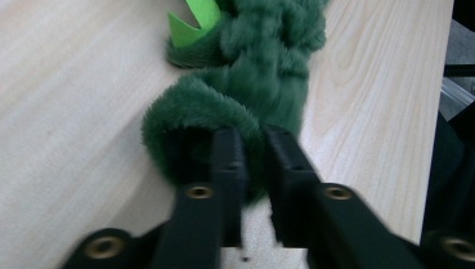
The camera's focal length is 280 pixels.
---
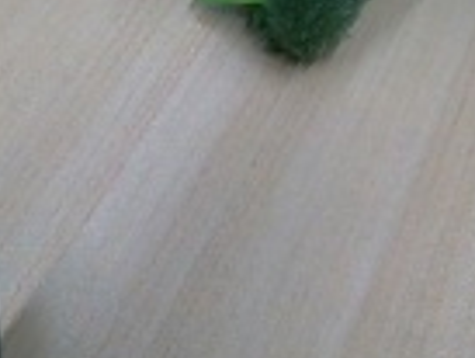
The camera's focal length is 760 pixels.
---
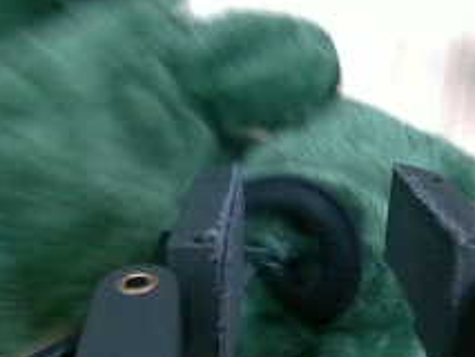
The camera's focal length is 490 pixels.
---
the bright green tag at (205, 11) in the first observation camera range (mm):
123
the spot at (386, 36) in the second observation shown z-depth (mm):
132
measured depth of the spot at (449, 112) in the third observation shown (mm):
230
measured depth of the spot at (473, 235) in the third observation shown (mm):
71
